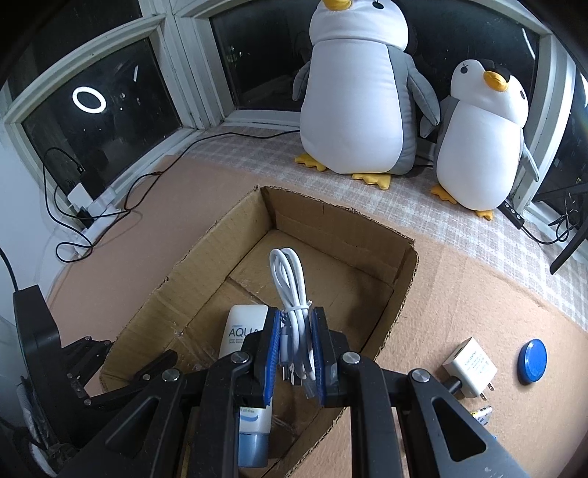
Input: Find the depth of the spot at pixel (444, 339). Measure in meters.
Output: about 0.168 meters
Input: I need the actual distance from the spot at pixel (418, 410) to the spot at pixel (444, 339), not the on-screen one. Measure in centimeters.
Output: about 15.9 centimeters
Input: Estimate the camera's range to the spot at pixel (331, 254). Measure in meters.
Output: about 0.228 meters
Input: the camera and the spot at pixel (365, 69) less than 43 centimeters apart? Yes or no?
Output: yes
